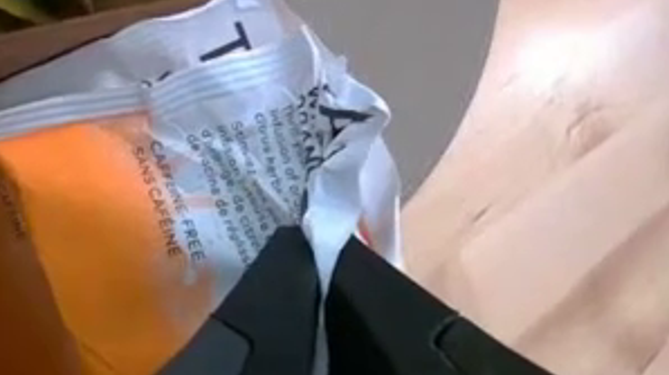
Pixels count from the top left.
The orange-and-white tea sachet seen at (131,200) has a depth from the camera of 11 cm.
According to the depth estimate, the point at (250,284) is 8 cm from the camera.
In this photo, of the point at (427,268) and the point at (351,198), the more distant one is the point at (427,268).
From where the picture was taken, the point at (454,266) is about 26 cm away.
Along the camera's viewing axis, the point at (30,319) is 11 cm out.
